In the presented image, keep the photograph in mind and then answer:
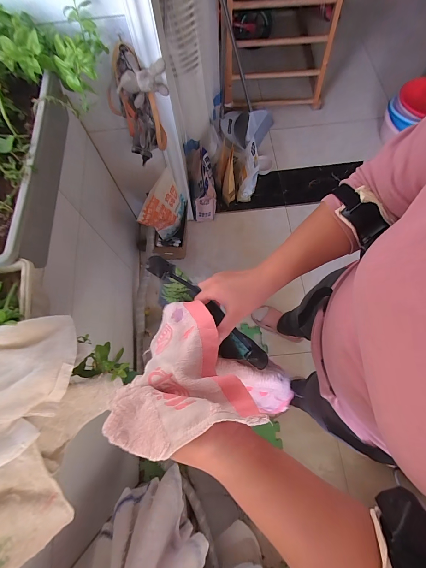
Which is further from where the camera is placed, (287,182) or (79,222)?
(287,182)

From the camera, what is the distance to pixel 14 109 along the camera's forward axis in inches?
22.66

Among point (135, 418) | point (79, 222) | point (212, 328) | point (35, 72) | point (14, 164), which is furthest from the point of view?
point (79, 222)

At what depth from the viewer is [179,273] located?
0.41m

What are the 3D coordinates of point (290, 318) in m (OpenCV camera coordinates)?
(0.333, 0.148, 1.146)

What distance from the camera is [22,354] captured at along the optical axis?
15.33 inches

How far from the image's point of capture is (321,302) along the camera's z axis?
47.0cm

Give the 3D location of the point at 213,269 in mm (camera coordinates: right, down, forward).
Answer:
(4, -78, 1483)

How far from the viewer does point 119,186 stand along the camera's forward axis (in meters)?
1.18

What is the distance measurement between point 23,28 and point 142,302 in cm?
90.1

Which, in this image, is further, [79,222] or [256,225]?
[256,225]

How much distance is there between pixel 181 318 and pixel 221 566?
3.235ft

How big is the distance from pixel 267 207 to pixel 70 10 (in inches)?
43.77

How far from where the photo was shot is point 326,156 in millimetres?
1563

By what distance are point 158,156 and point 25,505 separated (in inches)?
39.84

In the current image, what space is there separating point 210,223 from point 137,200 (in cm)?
40.1

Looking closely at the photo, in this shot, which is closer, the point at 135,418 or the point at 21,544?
the point at 135,418

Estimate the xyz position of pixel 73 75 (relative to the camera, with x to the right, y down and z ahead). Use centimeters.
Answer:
(-30.8, -45.9, 58.5)

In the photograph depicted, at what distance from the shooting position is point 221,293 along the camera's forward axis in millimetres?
375

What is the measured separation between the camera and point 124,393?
279mm

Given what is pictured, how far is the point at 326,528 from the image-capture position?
21.2 centimetres

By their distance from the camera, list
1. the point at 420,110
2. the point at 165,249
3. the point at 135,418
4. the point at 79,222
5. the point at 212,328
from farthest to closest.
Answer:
the point at 420,110 → the point at 165,249 → the point at 79,222 → the point at 212,328 → the point at 135,418

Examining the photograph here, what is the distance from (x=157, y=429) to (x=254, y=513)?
0.11m
